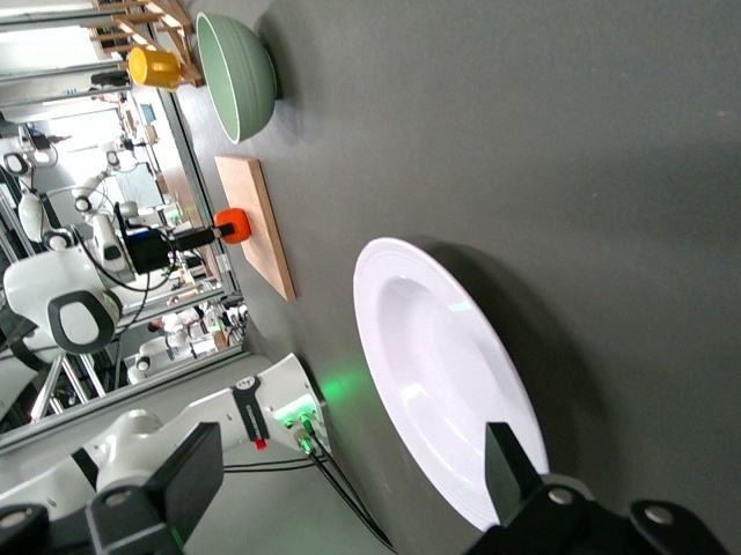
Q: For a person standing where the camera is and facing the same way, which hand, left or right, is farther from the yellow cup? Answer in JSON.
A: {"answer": "right"}
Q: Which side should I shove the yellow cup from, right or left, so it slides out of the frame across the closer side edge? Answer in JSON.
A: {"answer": "right"}
